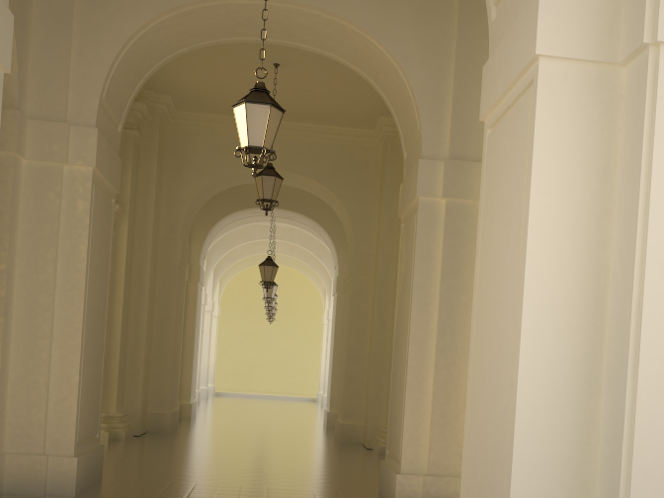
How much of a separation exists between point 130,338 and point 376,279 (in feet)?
16.4

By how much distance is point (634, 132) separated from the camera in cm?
525

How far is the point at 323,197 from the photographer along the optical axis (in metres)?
19.6

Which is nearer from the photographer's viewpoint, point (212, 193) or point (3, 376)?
point (3, 376)

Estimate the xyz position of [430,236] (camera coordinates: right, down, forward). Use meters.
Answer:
(1.12, -0.13, 9.91)

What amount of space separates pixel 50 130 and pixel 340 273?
13754 millimetres

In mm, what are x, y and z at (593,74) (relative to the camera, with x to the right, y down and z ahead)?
(1630, -1075, 5524)

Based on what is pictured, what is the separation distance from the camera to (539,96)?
5.48 meters

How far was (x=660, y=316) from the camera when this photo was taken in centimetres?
494

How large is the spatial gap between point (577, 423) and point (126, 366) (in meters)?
12.8

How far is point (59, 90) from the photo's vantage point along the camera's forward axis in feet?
32.0

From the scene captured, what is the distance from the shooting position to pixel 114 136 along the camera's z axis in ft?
35.6

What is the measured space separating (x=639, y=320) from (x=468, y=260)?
4.86 m

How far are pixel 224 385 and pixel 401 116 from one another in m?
34.7

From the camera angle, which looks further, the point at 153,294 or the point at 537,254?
the point at 153,294

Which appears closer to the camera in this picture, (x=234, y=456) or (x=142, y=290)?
(x=234, y=456)

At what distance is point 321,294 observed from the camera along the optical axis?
39566mm

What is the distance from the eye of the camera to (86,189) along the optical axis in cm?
973

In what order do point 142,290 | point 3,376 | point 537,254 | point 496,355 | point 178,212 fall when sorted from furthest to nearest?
1. point 178,212
2. point 142,290
3. point 3,376
4. point 496,355
5. point 537,254

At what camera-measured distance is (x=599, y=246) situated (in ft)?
17.7

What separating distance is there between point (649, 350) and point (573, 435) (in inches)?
28.7

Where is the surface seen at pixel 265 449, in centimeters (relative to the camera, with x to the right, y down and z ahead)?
(-124, 367, 1568)

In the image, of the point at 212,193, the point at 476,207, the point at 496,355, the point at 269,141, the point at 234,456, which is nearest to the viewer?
the point at 496,355
